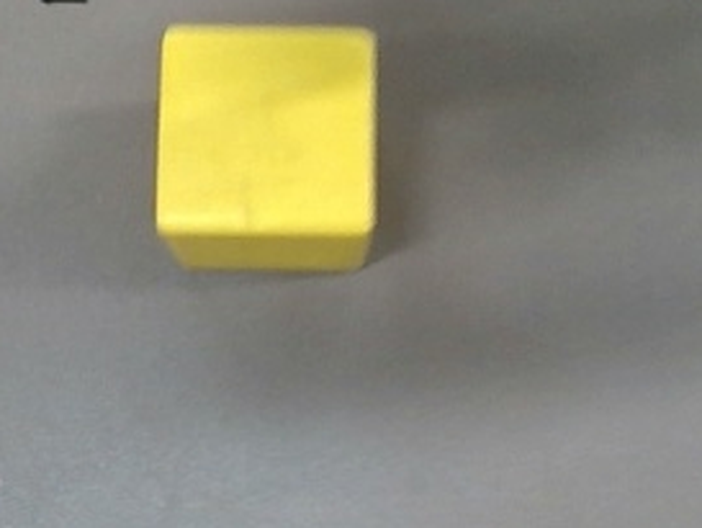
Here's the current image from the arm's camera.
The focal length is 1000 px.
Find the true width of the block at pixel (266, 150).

Something like 50mm.

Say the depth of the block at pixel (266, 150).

I'd estimate 230mm.

